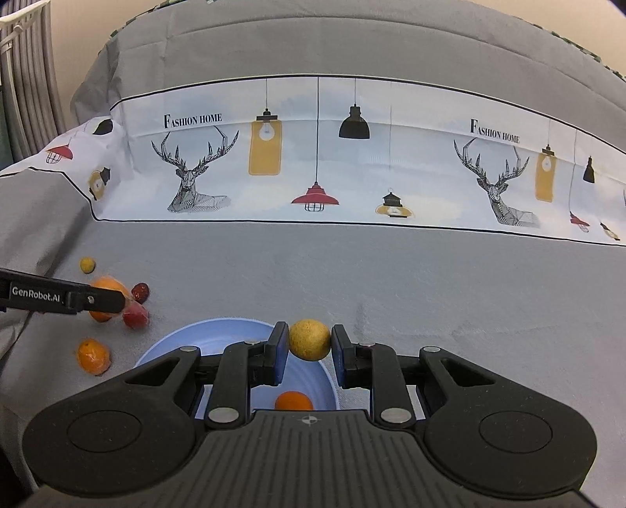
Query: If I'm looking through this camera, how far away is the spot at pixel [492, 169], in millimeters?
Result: About 503 millimeters from the camera.
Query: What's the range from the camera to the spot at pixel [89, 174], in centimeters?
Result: Looks like 42.6 centimeters.
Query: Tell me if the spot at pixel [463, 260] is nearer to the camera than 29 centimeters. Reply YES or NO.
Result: NO
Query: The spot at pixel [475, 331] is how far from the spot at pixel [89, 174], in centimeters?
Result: Looks like 68.5 centimeters.
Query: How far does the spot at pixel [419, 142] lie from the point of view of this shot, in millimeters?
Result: It's about 502 millimeters away.
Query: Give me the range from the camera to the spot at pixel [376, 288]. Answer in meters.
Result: Somewhere near 0.354 meters.
